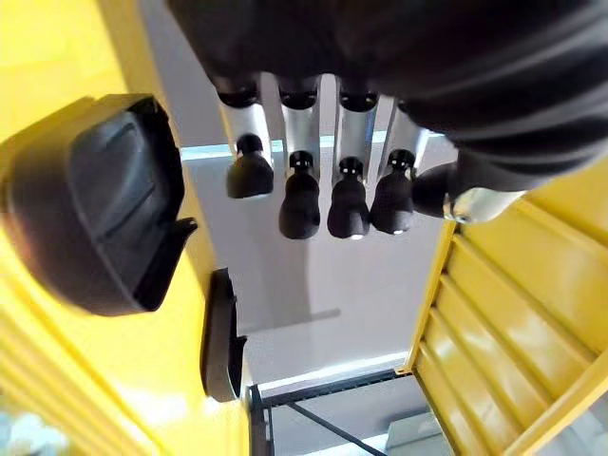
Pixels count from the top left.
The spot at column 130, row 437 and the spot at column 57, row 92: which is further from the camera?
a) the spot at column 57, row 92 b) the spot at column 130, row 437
b
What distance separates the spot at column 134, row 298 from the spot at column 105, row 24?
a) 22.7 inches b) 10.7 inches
b
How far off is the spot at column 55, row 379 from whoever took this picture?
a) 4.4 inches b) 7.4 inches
b
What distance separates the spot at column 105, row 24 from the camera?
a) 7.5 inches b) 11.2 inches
b
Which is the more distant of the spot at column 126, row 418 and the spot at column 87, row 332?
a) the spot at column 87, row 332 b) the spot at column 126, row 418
b
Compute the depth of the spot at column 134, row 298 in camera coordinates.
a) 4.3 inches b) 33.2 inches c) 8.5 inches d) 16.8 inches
c
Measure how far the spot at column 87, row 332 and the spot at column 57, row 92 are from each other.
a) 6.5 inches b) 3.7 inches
a
